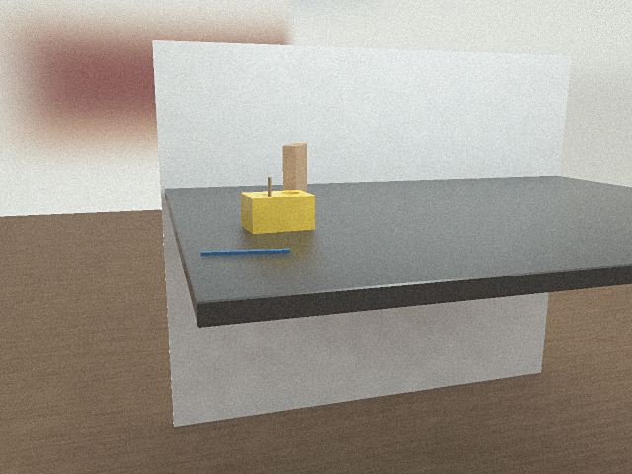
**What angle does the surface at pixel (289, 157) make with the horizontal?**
90°

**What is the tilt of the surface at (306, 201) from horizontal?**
90°

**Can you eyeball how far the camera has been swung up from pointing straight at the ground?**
78°

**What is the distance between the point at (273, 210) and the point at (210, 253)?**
18 centimetres

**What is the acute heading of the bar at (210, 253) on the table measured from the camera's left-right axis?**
8°

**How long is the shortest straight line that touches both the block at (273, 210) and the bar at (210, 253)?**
13 centimetres

